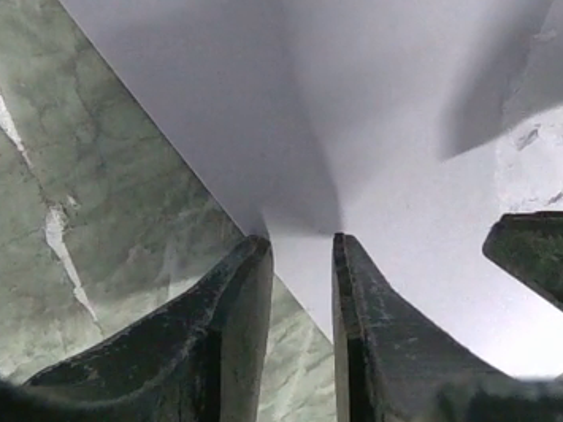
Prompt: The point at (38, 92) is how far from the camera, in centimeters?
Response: 11.2

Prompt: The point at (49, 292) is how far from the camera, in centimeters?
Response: 13.6

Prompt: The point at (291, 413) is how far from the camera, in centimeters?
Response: 19.6

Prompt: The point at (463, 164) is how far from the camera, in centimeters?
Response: 16.5

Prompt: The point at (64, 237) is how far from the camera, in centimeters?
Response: 13.0

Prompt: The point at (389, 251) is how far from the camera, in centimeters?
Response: 17.2

